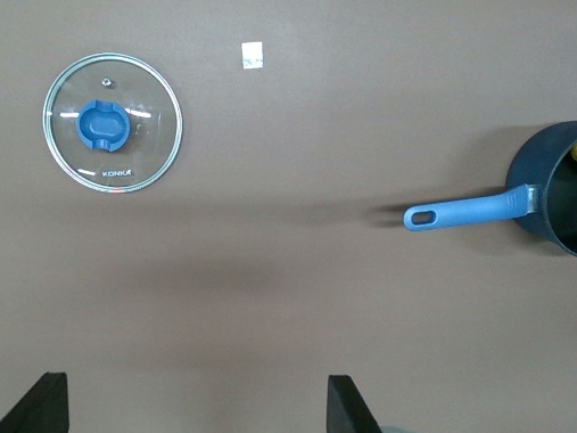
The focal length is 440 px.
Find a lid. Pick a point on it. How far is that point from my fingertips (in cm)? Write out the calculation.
Where the fingertips would meet: at (200, 383), depth ≈ 16.4 cm
Lid: at (114, 122), depth ≈ 51.3 cm
Forward = object depth − fingertip depth = 51.3 − 16.4 = 34.9 cm
Right of the fingertips ≈ -12.2 cm
Down from the fingertips ≈ -17.2 cm
Straight-line distance = √(forward² + right² + down²) = √(34.9² + (-12.2)² + (-17.2)²) = 40.8 cm
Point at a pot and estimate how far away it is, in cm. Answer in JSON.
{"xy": [557, 195], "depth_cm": 59.2}
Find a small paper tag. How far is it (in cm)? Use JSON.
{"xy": [252, 54], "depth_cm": 54.2}
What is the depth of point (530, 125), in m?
0.571
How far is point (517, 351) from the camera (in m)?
0.646
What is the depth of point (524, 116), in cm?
56.8
